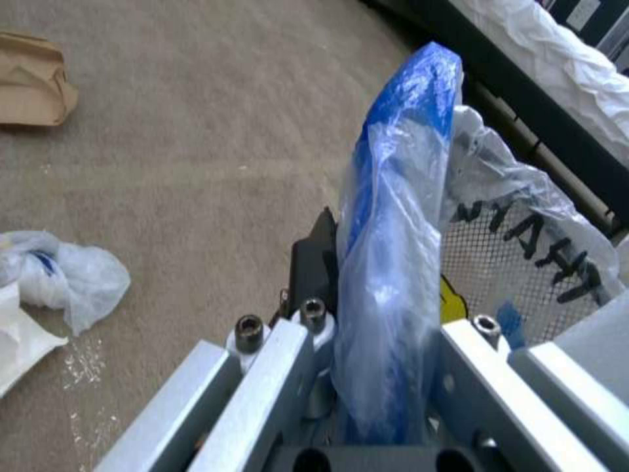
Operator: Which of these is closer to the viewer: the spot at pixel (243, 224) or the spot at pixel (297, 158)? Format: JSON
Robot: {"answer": "spot at pixel (243, 224)"}
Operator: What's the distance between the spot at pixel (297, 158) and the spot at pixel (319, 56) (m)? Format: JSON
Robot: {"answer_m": 0.648}
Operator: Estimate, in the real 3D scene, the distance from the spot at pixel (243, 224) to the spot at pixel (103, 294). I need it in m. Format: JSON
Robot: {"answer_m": 0.252}
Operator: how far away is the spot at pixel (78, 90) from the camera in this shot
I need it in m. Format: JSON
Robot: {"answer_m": 0.570}
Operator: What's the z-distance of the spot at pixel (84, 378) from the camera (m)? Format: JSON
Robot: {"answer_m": 0.349}
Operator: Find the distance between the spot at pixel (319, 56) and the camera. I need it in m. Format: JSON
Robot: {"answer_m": 1.307}
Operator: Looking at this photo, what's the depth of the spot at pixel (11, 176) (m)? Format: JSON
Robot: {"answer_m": 0.429}
